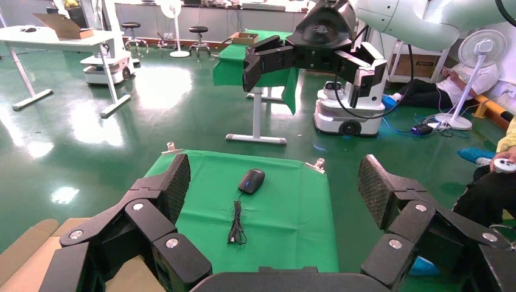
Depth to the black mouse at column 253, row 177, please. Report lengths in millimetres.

It's 819 millimetres away.

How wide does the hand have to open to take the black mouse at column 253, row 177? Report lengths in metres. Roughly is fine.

It measures about 0.06 metres.

